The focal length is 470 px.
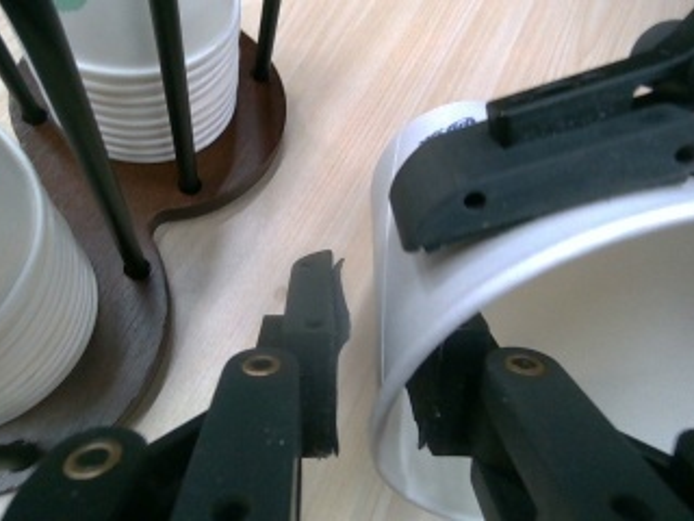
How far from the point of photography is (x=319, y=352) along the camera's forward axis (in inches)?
3.07

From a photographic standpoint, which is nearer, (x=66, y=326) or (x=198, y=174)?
(x=66, y=326)

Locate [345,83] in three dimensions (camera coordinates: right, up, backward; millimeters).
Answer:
(-1, 86, -229)

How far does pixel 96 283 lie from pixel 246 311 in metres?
0.052

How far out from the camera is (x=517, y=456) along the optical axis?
2.41 inches

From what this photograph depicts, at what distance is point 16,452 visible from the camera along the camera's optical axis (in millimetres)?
120

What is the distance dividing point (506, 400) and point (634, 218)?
0.033 meters

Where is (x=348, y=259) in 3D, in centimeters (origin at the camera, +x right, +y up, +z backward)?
(0.0, 0.0, -19.2)

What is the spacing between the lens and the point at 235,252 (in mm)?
181

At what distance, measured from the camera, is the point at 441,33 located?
26.0 centimetres

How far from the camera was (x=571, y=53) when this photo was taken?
0.279 metres

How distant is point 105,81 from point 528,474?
14.3cm

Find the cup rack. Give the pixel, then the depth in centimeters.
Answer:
(176, 196), 17.2 centimeters

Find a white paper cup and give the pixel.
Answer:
[610, 283]

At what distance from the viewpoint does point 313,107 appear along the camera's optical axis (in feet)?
0.718

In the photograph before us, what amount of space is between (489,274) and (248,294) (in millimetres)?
126

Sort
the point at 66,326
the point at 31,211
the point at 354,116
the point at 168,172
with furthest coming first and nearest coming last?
the point at 354,116, the point at 168,172, the point at 66,326, the point at 31,211

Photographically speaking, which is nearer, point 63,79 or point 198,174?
point 63,79

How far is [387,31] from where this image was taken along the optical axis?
250 millimetres
